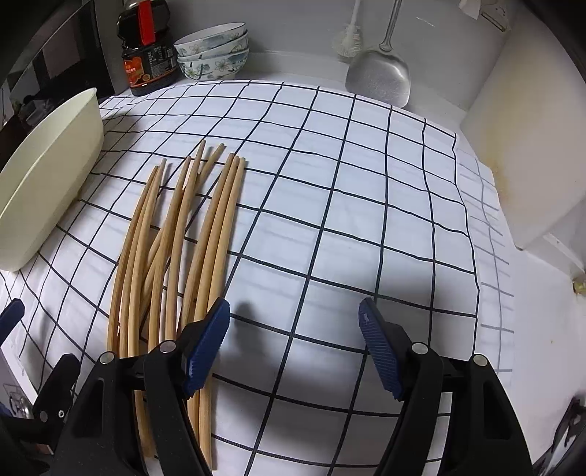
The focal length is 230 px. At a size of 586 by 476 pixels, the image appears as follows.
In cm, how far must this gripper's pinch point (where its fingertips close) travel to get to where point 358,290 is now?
4.4

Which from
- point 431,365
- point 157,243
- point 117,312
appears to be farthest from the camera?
point 157,243

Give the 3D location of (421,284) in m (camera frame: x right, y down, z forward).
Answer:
(0.092, 0.025, 0.145)

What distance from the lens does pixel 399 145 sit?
0.702 feet

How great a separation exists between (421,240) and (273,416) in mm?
164

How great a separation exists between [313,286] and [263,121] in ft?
0.611

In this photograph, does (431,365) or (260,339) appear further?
(260,339)

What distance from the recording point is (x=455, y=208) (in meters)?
0.180

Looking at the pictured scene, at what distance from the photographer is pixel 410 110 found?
283 millimetres

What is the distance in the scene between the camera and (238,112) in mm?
223

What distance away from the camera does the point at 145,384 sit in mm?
51

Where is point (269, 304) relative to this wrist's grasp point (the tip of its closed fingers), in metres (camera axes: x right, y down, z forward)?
(-0.016, -0.003, 0.004)

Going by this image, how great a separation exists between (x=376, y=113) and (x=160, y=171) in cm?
24.5

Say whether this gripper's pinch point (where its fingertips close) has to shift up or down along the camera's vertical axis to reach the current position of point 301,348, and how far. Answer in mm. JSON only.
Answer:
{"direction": "down", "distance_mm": 20}

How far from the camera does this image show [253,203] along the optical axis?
6.52 inches

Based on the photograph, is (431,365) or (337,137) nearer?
(431,365)

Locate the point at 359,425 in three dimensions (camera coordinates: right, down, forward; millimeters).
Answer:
(39, 104, 100)

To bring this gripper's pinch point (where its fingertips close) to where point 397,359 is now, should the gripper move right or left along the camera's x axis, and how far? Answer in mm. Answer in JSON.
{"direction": "right", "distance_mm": 37}

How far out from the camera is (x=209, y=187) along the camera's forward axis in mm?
170

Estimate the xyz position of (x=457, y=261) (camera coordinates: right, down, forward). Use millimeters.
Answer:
(137, 9, 153)

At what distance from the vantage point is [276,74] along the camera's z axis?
0.303m

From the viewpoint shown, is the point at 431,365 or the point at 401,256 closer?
the point at 431,365

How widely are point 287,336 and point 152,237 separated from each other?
0.120 metres

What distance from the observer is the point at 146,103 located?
9.26 inches

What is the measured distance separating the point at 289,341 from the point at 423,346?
7.6 cm

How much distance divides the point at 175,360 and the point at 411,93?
0.459m

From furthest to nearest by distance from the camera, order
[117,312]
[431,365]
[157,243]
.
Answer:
[157,243] → [117,312] → [431,365]
